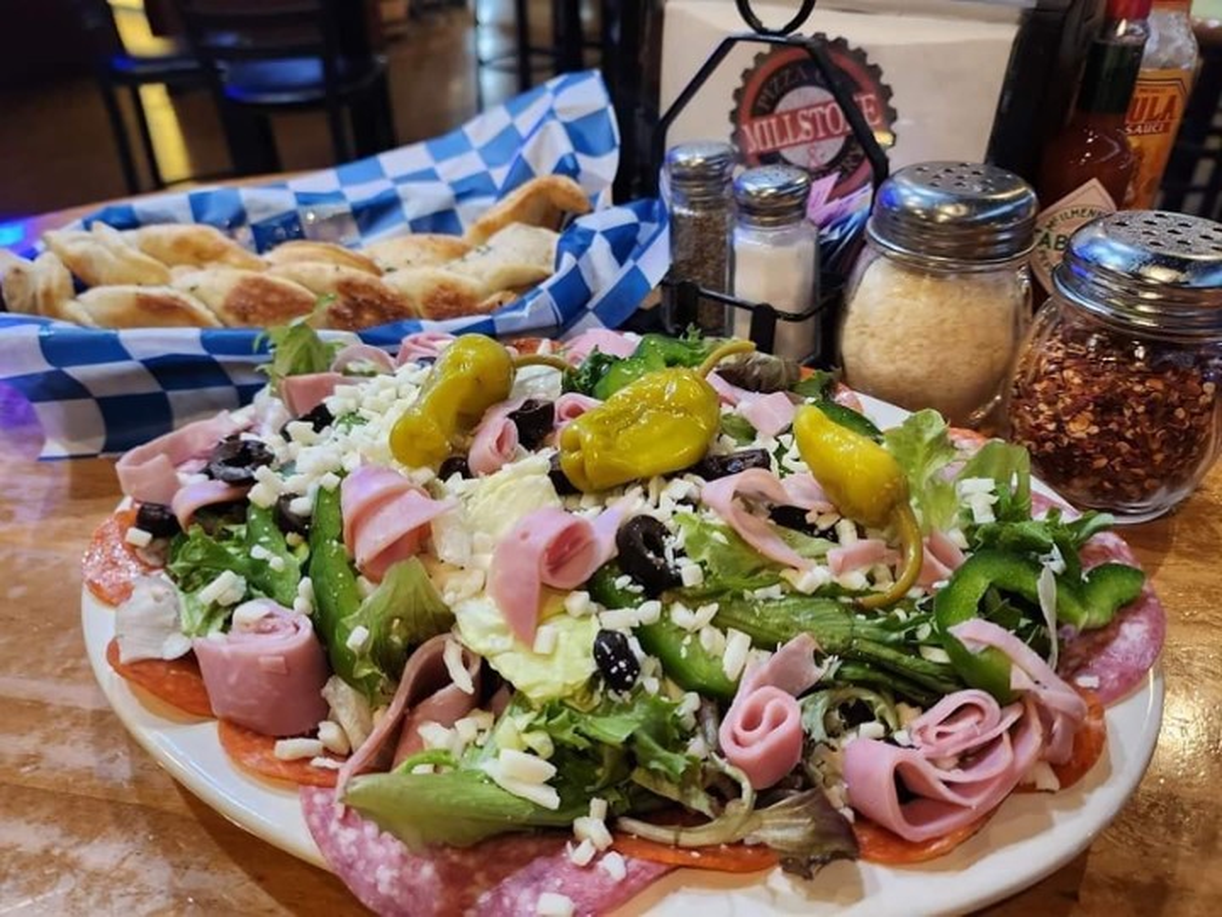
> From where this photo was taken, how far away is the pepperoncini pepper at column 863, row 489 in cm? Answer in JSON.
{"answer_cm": 48.6}
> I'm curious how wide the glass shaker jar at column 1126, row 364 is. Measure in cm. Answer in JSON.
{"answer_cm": 7.1}
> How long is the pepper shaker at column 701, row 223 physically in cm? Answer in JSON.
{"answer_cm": 8.7}
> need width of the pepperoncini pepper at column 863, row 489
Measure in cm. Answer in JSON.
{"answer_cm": 2.4}
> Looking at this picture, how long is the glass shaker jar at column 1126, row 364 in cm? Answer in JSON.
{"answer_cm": 11.1}
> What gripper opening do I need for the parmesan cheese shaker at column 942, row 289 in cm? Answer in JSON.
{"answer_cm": 7.1}
